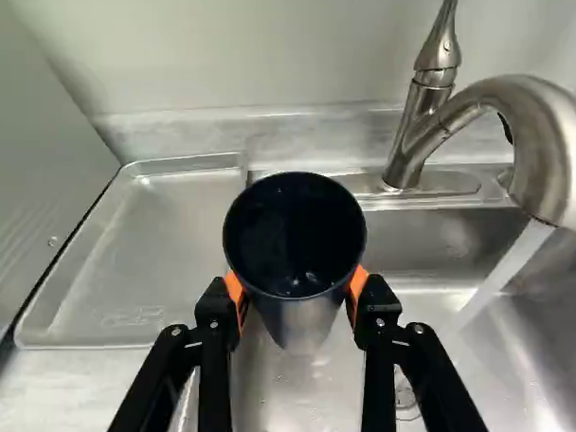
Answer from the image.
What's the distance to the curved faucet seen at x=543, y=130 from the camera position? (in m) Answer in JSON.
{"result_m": 0.12}
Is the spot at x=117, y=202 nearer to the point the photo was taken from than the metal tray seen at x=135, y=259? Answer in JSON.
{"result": false}
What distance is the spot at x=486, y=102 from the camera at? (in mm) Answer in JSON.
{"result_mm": 164}
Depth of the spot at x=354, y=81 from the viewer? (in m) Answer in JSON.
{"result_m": 0.36}
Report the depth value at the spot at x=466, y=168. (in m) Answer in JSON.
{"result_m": 0.39}
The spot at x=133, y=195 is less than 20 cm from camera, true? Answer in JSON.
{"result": false}
